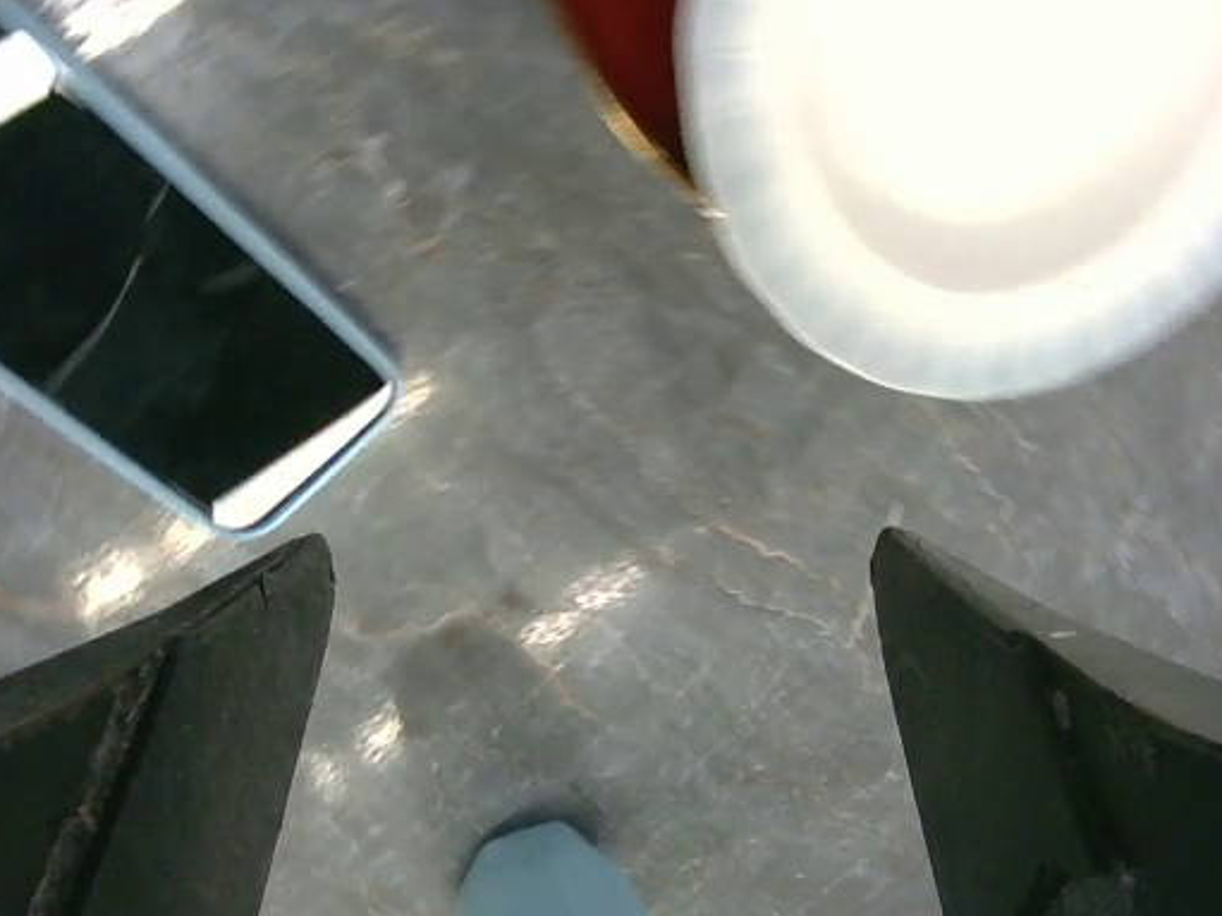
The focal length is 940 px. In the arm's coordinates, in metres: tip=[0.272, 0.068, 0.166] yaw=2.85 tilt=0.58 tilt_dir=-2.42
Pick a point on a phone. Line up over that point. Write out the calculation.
Phone: at (15, 211)
Spot straight below the gripper: (437, 312)
Error right in the picture ≈ -0.105 m
Error up in the picture ≈ 0.039 m
Picture right, in the arm's axes = (cos(yaw), sin(yaw)) = (cos(2.85), sin(2.85)) = (-0.958, 0.287)
Picture up, in the arm's axes = (-sin(yaw), cos(yaw)) = (-0.287, -0.958)
Move = error right × picture right + error up × picture up = -0.105 × (-0.958, 0.287) + 0.039 × (-0.287, -0.958) = (0.089, -0.067) m
Goal = tip + move = (0.272, 0.068) + (0.089, -0.067) = (0.361, 0.001) m
Length of the move = √(0.089² + (-0.067)²) = 0.111 m
Lined up to begin with (within 0.02 m)? 0.111 ≥ 0.02, so no
